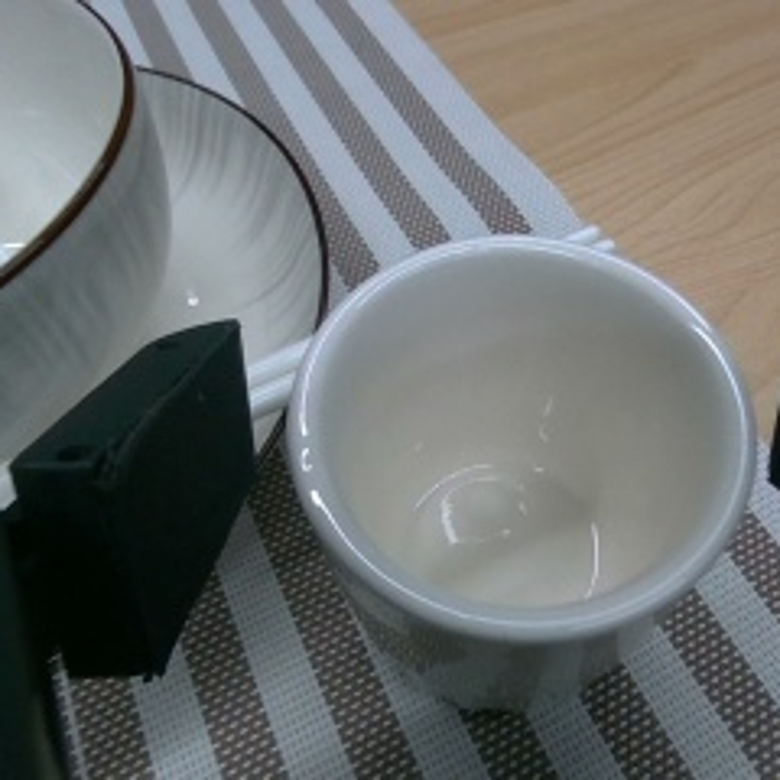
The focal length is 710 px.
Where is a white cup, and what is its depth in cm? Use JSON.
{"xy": [521, 417], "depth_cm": 14.5}
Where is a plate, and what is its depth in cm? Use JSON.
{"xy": [248, 248], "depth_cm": 18.7}
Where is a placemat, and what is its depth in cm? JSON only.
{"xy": [775, 690], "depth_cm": 14.1}
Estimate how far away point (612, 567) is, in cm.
14.9
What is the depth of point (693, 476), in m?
0.104
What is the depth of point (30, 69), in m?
0.151
